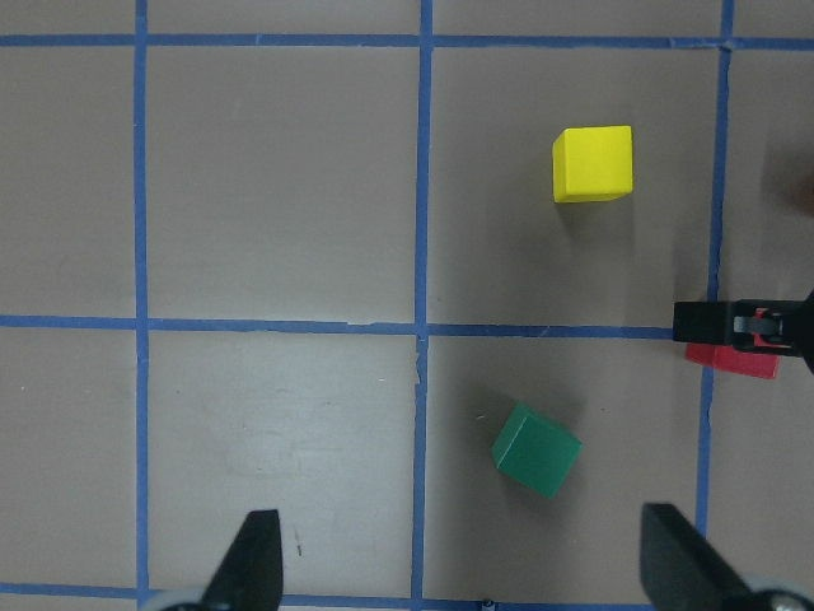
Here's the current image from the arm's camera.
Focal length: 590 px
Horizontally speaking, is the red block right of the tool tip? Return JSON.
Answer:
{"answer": true}
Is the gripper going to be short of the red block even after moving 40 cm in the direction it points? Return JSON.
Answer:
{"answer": false}
